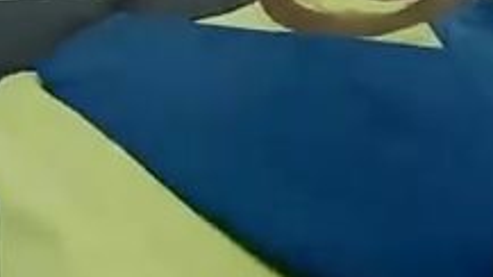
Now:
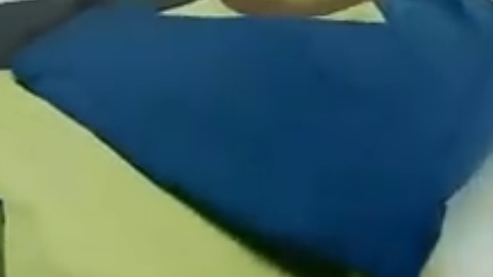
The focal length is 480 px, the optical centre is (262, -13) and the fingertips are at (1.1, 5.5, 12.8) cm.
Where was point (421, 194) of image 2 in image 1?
[485, 240]
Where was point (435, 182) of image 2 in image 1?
out of view
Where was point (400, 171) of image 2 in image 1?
[462, 213]
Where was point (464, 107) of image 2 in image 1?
out of view
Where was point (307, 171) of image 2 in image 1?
[361, 207]
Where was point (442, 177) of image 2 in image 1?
out of view
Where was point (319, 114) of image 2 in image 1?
[373, 145]
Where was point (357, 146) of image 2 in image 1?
[415, 183]
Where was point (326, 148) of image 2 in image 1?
[381, 183]
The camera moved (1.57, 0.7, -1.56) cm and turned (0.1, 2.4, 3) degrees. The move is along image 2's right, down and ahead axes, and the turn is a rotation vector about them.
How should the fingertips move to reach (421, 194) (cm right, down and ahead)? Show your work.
Match in image 1: (485, 240)
Lens distortion: too large to triangulate
Depth by eye ~ 14.1 cm
Right of the camera ~ 5.2 cm
Down from the camera ~ 6.8 cm
Offset = (right, down, depth) - fingertips = (5.2, 6.8, 14.1) - (1.1, 5.5, 12.8) = (4.1, 1.3, 1.3) cm
Between the fingers? maybe
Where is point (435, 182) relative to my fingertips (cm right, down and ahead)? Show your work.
Match in image 1: out of view, so can't triangulate
Depth by eye ~ 14.4 cm
Right of the camera ~ 5.8 cm
Down from the camera ~ 6.6 cm
Offset = (right, down, depth) - fingertips = (5.8, 6.6, 14.4) - (1.1, 5.5, 12.8) = (4.7, 1.1, 1.6) cm
Between the fingers? no
